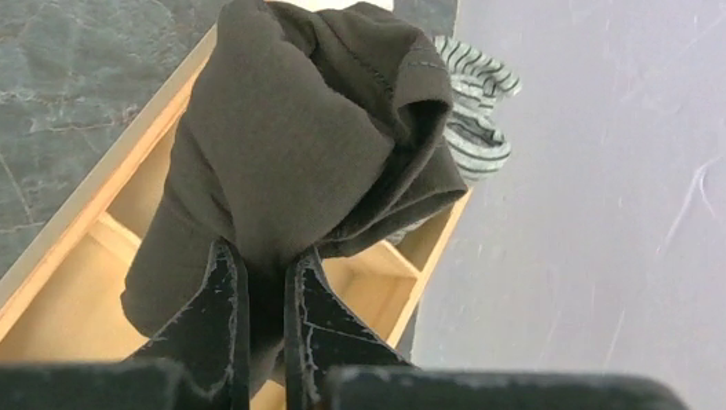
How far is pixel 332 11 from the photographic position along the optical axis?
0.478 ft

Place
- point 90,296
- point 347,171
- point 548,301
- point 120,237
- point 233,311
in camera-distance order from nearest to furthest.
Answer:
point 233,311 < point 347,171 < point 120,237 < point 90,296 < point 548,301

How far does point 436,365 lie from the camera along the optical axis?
38.4 cm

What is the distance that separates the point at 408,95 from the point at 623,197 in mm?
247

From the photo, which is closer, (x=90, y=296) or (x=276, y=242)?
(x=276, y=242)

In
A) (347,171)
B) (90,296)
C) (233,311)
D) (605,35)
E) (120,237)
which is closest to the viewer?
(233,311)

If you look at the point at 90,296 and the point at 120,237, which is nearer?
the point at 120,237

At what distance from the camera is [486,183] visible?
1.303ft

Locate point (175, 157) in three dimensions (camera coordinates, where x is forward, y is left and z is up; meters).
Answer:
(0.135, 0.044, 0.011)

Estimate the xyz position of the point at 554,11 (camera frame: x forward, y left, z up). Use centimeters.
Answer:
(40.6, -12.4, 12.7)

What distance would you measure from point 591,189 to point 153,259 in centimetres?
27.2

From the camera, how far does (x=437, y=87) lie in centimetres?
12.7

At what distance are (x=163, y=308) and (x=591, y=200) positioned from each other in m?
0.268

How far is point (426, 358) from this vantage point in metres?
0.389

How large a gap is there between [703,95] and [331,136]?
0.903 feet

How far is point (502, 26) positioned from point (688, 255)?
0.657ft

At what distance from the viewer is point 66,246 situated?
0.657 feet

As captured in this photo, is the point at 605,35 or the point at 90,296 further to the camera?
the point at 605,35

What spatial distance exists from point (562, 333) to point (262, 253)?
0.251 metres

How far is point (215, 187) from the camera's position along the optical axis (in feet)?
0.425

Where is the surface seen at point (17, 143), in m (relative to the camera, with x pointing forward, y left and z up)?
(0.239, 0.150, 0.026)

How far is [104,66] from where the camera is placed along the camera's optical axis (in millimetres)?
266

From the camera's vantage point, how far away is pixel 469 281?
386mm
